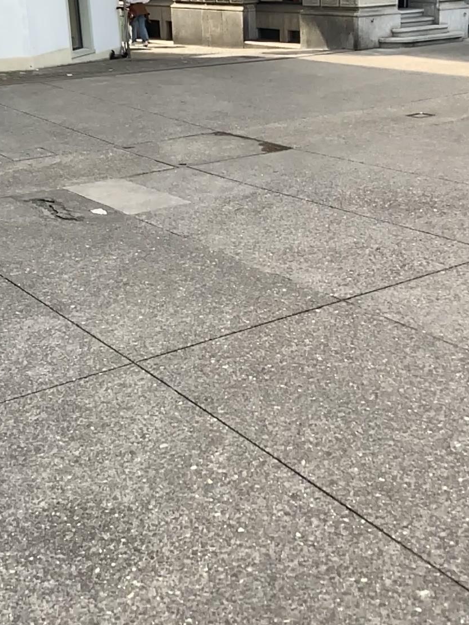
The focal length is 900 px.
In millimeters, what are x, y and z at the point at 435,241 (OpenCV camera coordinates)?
(1097, -388, 4869)

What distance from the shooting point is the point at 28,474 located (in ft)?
9.37

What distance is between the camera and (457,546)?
7.94 feet

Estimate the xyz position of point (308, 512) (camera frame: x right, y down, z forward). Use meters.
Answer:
(0.21, 0.56, 2.60)

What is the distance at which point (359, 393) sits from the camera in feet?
10.8

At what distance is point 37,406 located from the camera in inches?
130

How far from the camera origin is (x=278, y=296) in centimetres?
423

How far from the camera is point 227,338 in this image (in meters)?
3.80

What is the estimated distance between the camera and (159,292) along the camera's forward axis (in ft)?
14.2

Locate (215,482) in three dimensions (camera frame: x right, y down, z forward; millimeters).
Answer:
(-57, 510, 2769)

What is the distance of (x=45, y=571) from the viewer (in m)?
2.40

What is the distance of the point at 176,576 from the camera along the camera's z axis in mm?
2365
